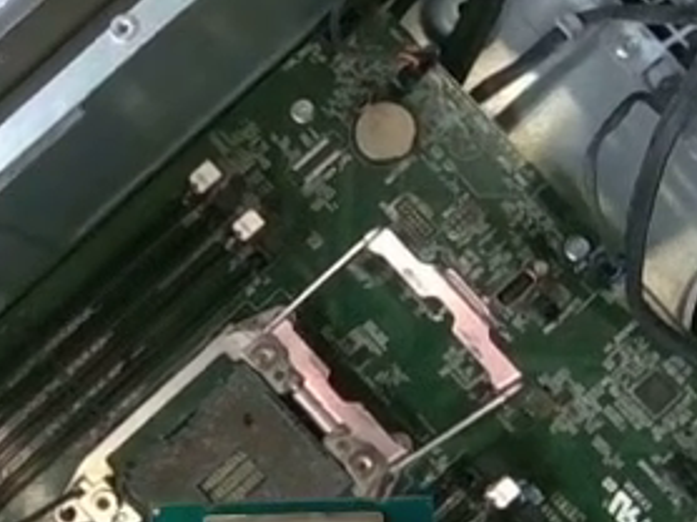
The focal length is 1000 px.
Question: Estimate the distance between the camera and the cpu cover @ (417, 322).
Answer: Maybe 33.1 centimetres.

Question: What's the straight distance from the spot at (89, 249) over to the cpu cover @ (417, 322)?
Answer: approx 11.0 centimetres

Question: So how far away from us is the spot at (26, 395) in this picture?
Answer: The depth is 31.6 centimetres.

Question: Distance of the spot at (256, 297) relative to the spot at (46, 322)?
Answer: Straight line: 6.9 centimetres.

